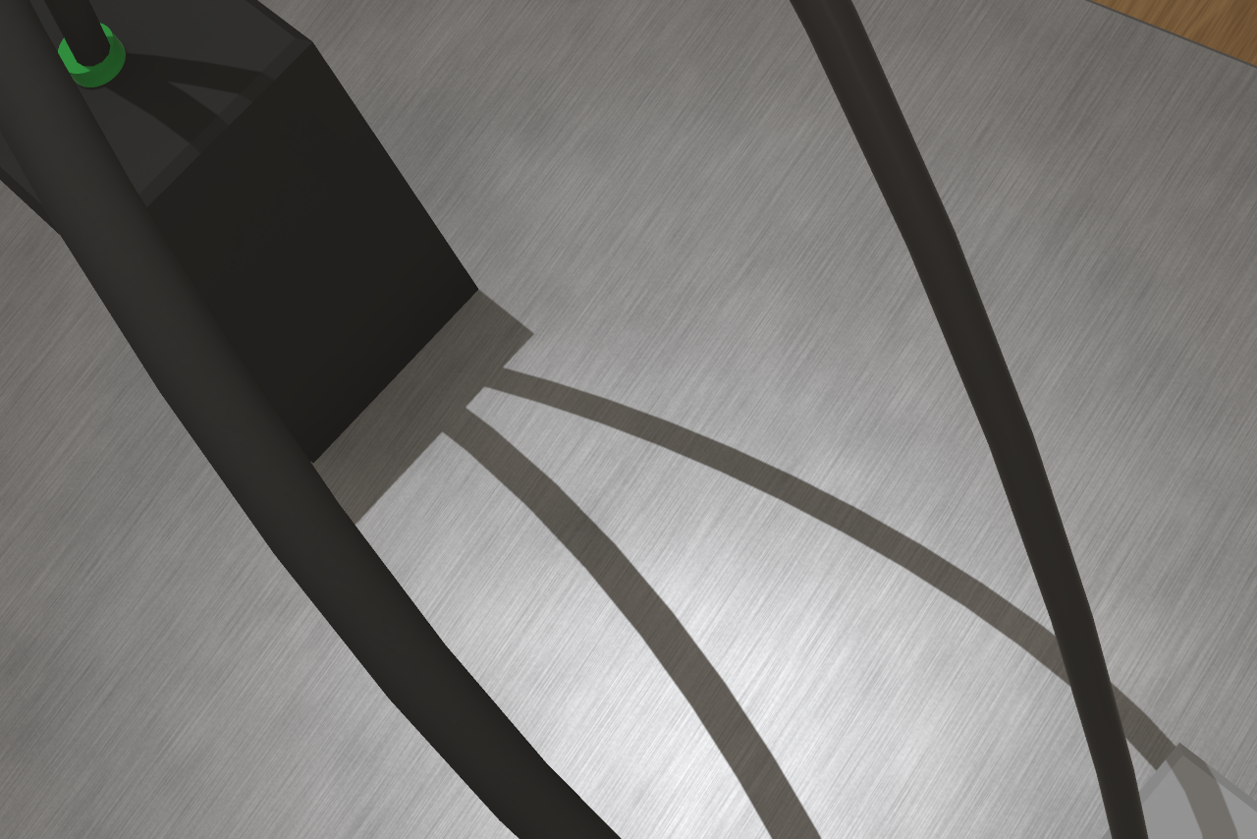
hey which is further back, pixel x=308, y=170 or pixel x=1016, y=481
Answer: Pixel x=308, y=170 is farther.
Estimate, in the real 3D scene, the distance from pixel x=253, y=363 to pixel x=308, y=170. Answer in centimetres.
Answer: I get 5.1 cm.
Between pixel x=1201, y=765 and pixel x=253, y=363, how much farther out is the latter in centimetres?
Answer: Approximately 6.5 cm.
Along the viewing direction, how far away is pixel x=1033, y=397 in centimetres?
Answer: 38.4 cm, roughly.
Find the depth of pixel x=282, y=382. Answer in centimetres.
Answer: 38.8 cm from the camera.
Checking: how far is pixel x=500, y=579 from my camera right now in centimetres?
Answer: Pixel x=500, y=579 sits about 39.7 cm away.
